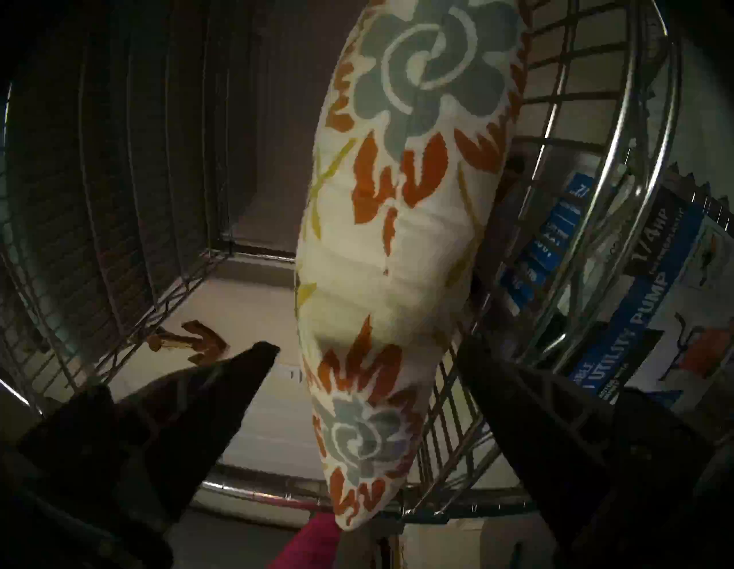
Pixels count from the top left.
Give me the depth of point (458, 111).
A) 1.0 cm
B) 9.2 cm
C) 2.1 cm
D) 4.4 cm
B
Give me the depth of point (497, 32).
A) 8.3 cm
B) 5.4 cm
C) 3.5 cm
A
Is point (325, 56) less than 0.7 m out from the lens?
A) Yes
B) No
A
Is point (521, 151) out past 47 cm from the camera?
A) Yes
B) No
B
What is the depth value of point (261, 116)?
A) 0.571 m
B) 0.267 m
A
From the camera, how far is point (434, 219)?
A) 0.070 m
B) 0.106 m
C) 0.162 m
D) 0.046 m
B
